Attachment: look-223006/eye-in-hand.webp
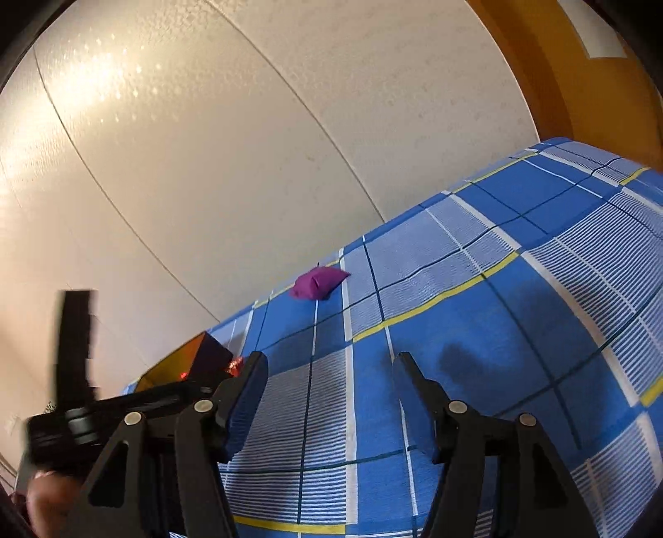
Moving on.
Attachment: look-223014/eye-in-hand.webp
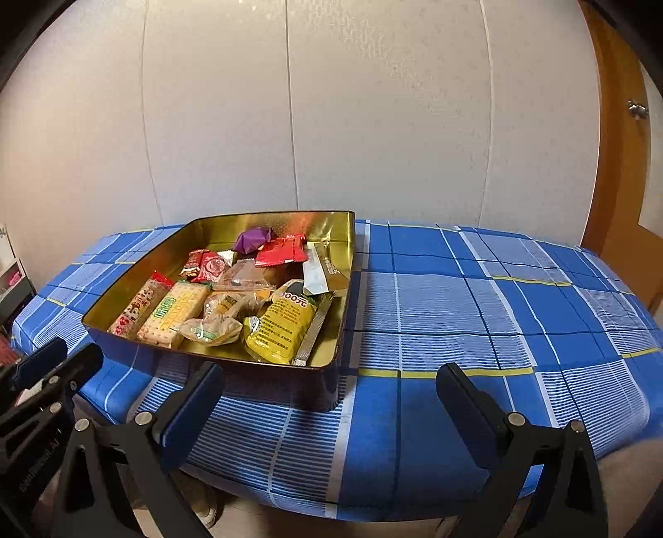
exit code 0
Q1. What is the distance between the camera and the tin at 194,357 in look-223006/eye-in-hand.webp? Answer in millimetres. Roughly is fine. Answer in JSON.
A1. {"answer_mm": 280}

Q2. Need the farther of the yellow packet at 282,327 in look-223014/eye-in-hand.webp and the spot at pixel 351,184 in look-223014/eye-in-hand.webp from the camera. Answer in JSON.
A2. {"answer": "spot at pixel 351,184 in look-223014/eye-in-hand.webp"}

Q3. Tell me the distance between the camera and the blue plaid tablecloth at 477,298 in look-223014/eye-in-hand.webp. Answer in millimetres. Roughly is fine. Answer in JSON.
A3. {"answer_mm": 261}

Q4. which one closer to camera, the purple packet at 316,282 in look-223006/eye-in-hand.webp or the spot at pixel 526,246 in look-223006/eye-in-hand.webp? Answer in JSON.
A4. {"answer": "spot at pixel 526,246 in look-223006/eye-in-hand.webp"}

